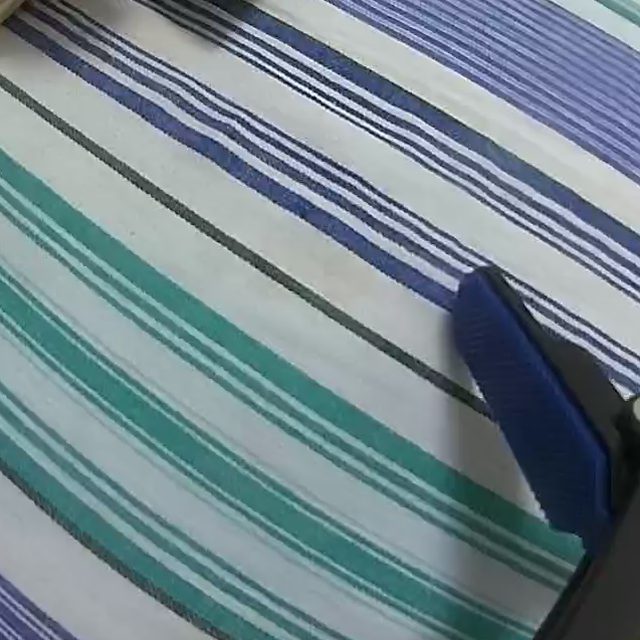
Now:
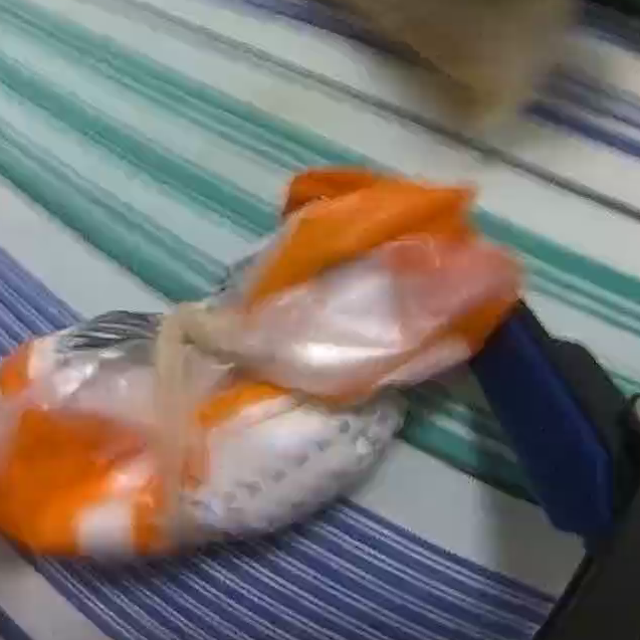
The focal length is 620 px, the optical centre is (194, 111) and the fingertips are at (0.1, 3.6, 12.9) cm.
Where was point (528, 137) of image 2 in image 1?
[11, 53]
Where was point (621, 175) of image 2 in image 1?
[73, 97]
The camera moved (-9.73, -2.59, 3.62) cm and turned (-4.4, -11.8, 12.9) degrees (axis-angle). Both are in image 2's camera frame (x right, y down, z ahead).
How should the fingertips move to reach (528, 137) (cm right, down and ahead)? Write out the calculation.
Same point in image 1: (11, 53)
Lens distortion: too large to triangulate
Estimated depth ≈ 12.9 cm
Right of the camera ≈ 7.8 cm
Down from the camera ≈ 0.6 cm
From the fingertips = (right, down, depth) - fingertips = (7.8, 0.6, 12.9) - (0.1, 3.6, 12.9) = (7.7, -3.0, 0.0) cm
Would the fingertips close on that exact spot? no
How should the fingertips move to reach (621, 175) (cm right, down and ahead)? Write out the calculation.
Same point in image 1: (73, 97)
Lens distortion: too large to triangulate
Estimated depth ≈ 11.6 cm
Right of the camera ≈ 9.7 cm
Down from the camera ≈ 1.4 cm
From the fingertips = (right, down, depth) - fingertips = (9.7, 1.4, 11.6) - (0.1, 3.6, 12.9) = (9.6, -2.2, -1.3) cm
Would the fingertips close on that exact spot? no
